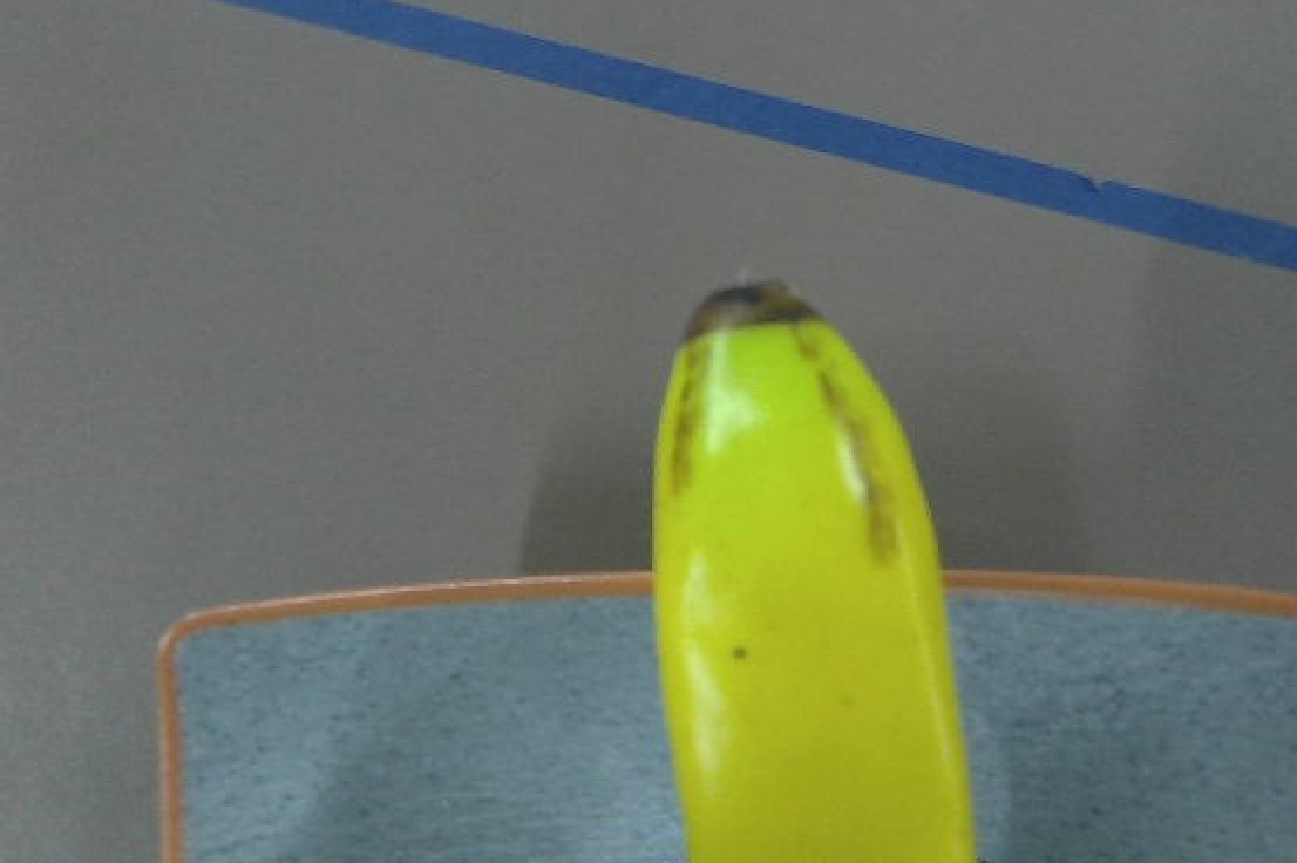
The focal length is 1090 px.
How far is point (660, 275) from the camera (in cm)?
25.4
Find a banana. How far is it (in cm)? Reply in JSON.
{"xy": [810, 700], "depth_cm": 13.5}
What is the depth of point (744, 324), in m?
0.143
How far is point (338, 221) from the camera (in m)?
0.260
